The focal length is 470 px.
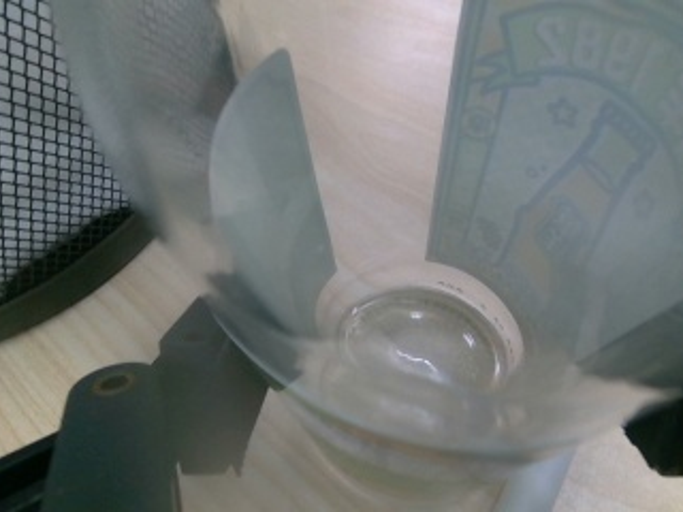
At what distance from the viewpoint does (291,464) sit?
131 mm

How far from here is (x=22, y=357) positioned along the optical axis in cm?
15.5

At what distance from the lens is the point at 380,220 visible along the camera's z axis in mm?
172

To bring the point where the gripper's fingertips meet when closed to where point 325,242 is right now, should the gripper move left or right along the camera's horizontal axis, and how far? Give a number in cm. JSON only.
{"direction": "left", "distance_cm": 2.4}

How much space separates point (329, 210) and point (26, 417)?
0.115 metres

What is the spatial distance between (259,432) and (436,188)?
0.106m

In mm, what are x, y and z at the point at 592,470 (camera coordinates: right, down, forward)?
(69, 59, 122)

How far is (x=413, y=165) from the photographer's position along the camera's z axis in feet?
0.603

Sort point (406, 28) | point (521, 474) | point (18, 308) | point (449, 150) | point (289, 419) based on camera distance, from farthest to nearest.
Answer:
point (406, 28), point (449, 150), point (18, 308), point (289, 419), point (521, 474)

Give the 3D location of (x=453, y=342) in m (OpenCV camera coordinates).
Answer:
(0.035, 0.027, 0.143)

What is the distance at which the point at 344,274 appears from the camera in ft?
0.544

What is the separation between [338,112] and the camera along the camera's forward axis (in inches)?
7.99

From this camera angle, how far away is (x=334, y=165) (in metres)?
0.188

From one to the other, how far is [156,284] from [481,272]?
114 millimetres

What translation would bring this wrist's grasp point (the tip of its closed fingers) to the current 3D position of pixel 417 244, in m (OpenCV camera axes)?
(0.009, -0.011, 0.056)

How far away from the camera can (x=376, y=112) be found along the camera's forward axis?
201 mm

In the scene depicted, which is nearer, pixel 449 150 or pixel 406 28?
pixel 449 150

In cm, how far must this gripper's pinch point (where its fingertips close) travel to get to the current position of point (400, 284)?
5.0

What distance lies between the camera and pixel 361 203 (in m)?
0.176

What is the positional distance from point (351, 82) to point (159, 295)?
124 mm

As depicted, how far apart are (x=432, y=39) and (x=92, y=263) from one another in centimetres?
17.9

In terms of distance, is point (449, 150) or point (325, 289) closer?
point (325, 289)

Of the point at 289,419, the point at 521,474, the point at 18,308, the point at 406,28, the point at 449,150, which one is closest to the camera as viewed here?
the point at 521,474

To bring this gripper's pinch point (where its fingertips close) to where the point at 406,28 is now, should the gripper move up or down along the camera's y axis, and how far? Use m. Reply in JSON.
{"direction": "up", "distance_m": 0.121}

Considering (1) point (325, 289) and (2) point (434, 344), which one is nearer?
(2) point (434, 344)

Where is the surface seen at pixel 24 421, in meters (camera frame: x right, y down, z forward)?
(-0.093, 0.049, 0.144)
